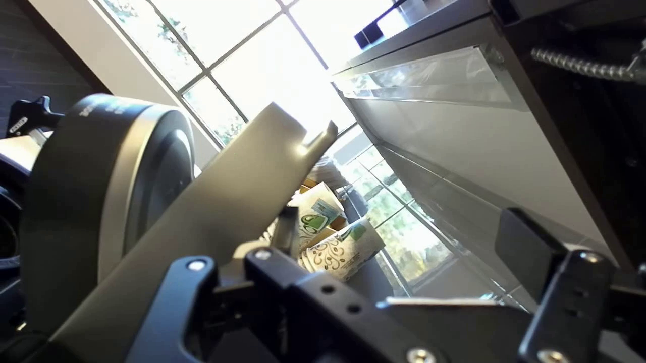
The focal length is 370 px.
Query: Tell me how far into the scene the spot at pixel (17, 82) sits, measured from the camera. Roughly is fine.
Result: 2.38m
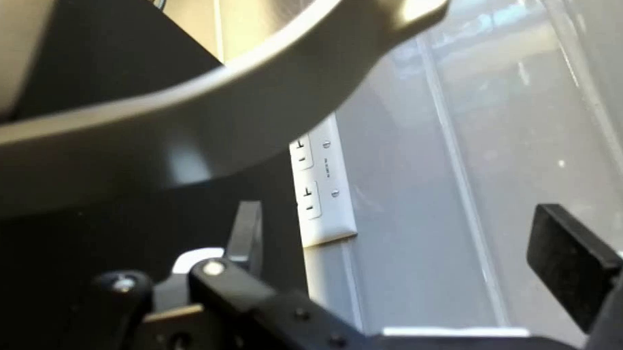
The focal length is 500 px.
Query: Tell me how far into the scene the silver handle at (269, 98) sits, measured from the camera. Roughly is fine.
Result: 0.09m
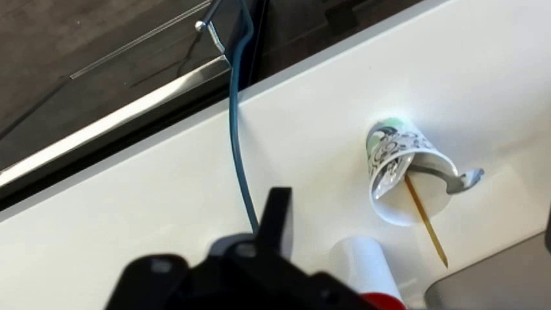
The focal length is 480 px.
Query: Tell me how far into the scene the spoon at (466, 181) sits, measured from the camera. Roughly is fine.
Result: 0.41m
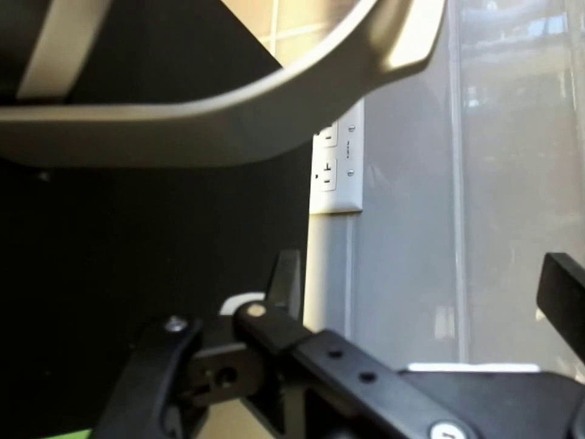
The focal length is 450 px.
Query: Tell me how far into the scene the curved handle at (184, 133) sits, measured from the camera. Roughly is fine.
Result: 0.11m
